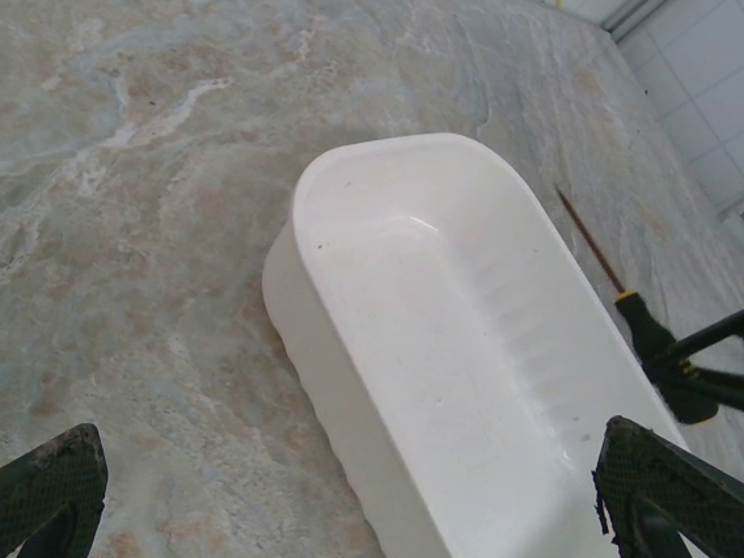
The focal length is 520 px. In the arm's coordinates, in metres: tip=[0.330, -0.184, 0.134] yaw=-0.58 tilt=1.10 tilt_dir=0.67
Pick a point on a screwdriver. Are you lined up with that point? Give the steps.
Screwdriver: pixel (652, 337)
Spot straight below the gripper: (173, 511)
Error right in the image ≈ 0.288 m
Error up in the image ≈ 0.113 m
Image right, in the arm's axes = (cos(yaw), sin(yaw)) = (cos(-0.58), sin(-0.58)) = (0.836, -0.548)
Image up, in the arm's axes = (-sin(yaw), cos(yaw)) = (0.548, 0.836)
Move = error right * image right + error up * image up = 0.288 * (0.836, -0.548) + 0.113 * (0.548, 0.836) = (0.303, -0.063) m
New position = tip + move = (0.330, -0.184) + (0.303, -0.063) = (0.633, -0.247) m
Distance to move = sqrt(0.303^2 + (-0.063)^2) = 0.309 m
Lined up (within 0.02 m)? 0.309 >= 0.02, so no
